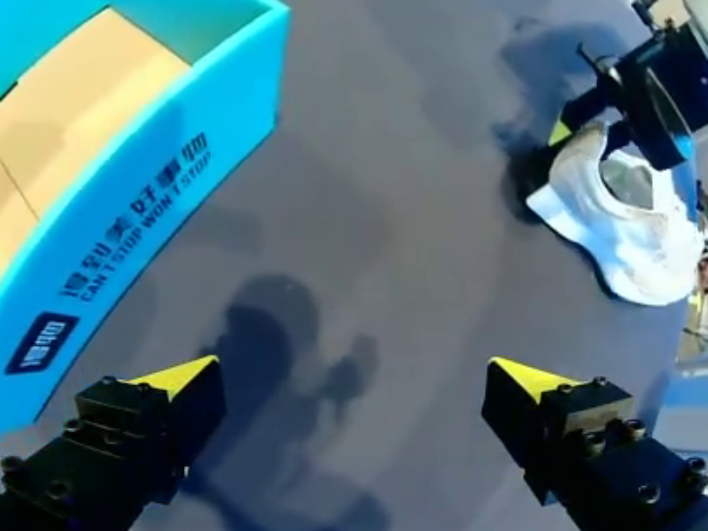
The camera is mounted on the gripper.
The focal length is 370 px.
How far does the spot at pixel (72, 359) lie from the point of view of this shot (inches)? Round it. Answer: It's about 9 inches away.
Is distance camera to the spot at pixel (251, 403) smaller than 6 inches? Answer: No.
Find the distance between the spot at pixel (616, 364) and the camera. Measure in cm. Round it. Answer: 36 centimeters, roughly.
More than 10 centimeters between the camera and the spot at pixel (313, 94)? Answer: Yes.
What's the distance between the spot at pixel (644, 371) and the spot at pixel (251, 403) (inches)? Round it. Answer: Somewhere around 19 inches.
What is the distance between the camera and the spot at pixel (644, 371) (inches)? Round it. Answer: Estimated at 15 inches.
